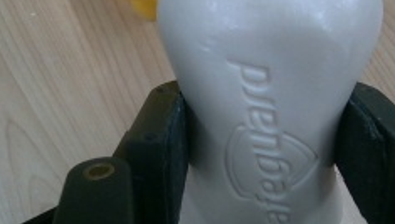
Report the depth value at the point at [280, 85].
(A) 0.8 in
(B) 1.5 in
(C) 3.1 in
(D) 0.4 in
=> (C)
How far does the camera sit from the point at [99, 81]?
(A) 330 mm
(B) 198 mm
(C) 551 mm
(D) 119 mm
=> (B)
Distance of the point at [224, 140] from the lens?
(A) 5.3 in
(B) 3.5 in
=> (B)
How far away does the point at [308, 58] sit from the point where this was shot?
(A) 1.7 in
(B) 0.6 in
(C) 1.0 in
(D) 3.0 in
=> (D)
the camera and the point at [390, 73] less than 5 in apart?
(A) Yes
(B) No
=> (B)
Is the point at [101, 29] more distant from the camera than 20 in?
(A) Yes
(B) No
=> (B)
